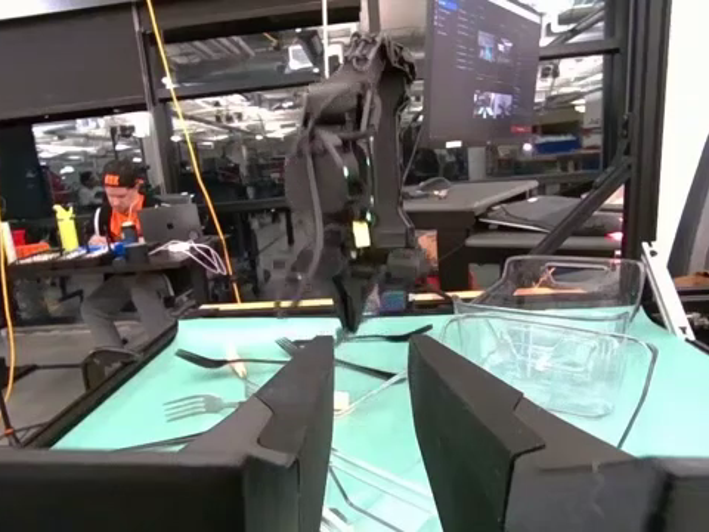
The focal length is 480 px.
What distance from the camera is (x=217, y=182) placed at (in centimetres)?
343.4

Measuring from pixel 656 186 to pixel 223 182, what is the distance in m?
3.099

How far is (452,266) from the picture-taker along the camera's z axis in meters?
1.146

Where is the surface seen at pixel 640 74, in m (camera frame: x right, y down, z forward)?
(0.402, -0.270, 0.699)

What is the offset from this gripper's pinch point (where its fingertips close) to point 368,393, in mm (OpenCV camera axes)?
(12, 122, 425)

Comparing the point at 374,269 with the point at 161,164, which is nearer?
the point at 374,269

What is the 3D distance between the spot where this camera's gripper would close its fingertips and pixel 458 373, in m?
0.029

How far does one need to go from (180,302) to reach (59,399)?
921 millimetres

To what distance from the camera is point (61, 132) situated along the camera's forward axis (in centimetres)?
317.1

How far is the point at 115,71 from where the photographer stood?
2785 mm

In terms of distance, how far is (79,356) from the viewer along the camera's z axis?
3.029 m

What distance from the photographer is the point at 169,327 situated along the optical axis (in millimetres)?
759

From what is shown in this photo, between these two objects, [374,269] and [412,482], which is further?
[374,269]

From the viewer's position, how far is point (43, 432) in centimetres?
47.1

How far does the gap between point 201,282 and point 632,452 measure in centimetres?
198.9

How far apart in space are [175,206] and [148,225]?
0.167m

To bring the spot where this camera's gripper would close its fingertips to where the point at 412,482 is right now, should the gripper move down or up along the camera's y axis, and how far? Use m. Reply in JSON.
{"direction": "down", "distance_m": 0.155}

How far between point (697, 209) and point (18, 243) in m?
2.722

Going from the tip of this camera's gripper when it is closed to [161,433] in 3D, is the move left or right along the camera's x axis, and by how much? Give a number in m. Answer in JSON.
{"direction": "left", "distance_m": 0.205}

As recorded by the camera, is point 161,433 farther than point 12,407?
No

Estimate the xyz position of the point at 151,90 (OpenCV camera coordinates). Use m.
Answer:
(-1.261, -1.086, 2.891)

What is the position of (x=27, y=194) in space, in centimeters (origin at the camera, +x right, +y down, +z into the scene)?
(-228.6, -50.2, 318.6)

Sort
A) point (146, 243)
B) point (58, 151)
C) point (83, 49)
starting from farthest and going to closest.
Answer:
1. point (58, 151)
2. point (83, 49)
3. point (146, 243)

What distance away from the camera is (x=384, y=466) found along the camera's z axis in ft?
1.356

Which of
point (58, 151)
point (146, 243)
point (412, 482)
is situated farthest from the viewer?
point (58, 151)

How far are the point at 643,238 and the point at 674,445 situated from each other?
0.397 meters

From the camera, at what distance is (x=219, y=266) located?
2230 mm
